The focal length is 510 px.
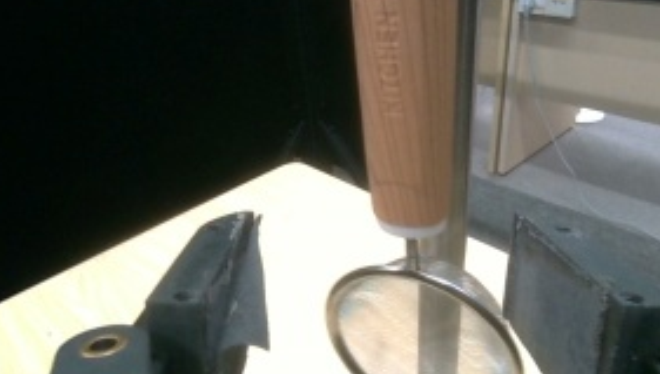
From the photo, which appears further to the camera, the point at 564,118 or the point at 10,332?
the point at 564,118

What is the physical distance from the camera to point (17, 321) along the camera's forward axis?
1.719ft

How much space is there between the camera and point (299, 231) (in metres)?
0.619

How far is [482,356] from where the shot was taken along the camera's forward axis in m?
0.157

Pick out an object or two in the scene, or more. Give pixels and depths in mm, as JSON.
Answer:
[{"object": "handle", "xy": [402, 74], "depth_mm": 114}]

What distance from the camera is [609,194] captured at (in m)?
1.851

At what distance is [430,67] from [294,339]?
1.296 ft

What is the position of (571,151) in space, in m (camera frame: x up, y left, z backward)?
(0.146, -1.010, -2.122)

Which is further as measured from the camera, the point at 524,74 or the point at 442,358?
the point at 524,74

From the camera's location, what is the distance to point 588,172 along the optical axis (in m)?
1.974

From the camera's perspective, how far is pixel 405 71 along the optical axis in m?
0.114

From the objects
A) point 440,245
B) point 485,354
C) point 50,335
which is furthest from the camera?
point 50,335

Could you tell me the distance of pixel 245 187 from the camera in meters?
0.719

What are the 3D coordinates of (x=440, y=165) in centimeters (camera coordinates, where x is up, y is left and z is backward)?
(0.5, -2.7, -12.6)

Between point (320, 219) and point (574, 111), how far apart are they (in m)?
1.953

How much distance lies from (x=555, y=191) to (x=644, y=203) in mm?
295

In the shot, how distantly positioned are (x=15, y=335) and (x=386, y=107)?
536mm

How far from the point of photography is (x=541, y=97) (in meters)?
1.789
